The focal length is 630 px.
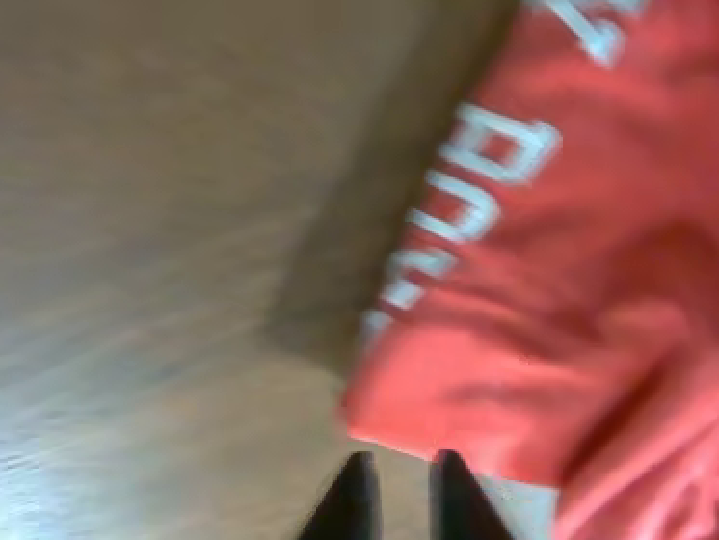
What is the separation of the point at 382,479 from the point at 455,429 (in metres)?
0.067

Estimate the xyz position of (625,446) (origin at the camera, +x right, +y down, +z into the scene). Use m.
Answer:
(0.074, 0.049, 0.170)

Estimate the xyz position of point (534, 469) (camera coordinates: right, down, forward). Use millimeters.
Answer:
(53, 60, 186)

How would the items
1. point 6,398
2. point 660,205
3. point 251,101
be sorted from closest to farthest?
point 660,205, point 251,101, point 6,398

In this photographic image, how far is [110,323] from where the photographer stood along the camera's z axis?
0.661ft

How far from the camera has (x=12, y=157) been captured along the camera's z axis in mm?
180

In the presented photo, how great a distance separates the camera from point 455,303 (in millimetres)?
178

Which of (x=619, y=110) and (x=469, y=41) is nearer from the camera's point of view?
(x=619, y=110)

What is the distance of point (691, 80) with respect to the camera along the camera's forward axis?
153 mm

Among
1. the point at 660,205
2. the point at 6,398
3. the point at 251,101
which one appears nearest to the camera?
the point at 660,205

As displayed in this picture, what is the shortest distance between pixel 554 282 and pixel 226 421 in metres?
0.121

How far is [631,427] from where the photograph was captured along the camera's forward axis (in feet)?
0.553

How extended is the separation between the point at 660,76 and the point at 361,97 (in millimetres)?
84

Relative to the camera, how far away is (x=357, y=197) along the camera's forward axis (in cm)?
20.0

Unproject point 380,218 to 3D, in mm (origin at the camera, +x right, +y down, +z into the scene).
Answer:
(7, -17, 204)

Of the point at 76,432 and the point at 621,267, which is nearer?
the point at 621,267

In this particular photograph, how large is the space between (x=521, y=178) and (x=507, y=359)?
0.169 feet

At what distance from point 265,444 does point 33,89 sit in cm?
13.4

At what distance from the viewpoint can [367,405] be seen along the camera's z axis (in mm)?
190

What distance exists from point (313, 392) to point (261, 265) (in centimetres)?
5.1

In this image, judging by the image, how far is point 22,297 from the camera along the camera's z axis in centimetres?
19.4

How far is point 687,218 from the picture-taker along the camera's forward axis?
157mm

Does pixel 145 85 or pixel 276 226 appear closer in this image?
pixel 145 85
